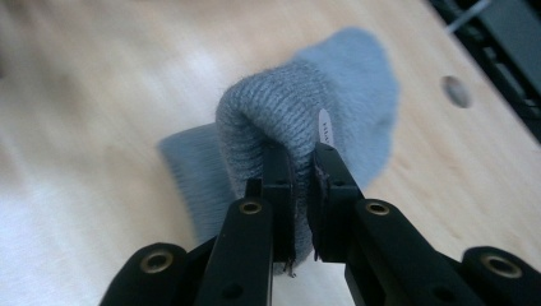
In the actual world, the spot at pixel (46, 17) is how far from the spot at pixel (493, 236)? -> 447 mm
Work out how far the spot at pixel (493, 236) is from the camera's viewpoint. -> 294 mm
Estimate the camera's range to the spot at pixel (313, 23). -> 300 mm
